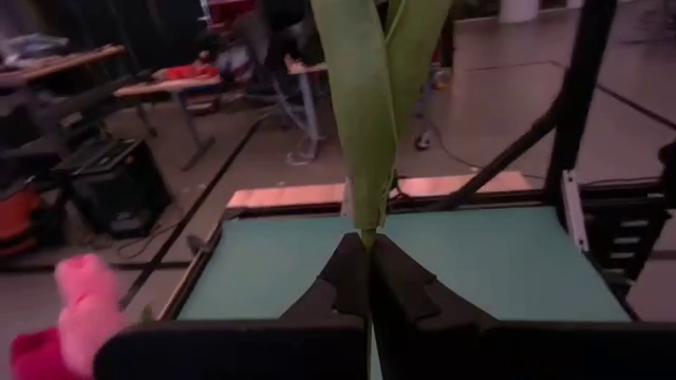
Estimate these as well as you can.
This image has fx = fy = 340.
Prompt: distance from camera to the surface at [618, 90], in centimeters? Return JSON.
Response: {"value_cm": 316.7}

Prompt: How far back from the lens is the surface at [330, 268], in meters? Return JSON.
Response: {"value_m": 0.080}

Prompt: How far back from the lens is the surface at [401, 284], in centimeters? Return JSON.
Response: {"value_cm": 7.3}

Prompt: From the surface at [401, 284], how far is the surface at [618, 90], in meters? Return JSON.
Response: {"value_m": 4.155}

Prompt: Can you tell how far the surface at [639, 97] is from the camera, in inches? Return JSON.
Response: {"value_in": 117.5}

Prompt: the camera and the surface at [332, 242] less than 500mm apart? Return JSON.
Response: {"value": false}

